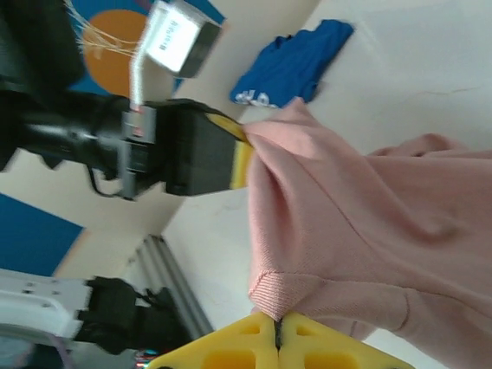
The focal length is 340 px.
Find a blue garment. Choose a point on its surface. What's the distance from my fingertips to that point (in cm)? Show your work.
Where the fingertips would meet: at (280, 329), depth ≈ 9.4 cm
Blue garment: at (288, 69), depth ≈ 61.8 cm
Forward = object depth - fingertip depth = 61.8 - 9.4 = 52.4 cm
Right of the fingertips ≈ 2.1 cm
Down from the fingertips ≈ -28.5 cm
Distance = √(forward² + right² + down²) = √(52.4² + 2.1² + (-28.5)²) = 59.7 cm
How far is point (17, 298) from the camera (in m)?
0.397
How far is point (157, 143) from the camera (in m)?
0.219
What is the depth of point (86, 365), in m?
0.699
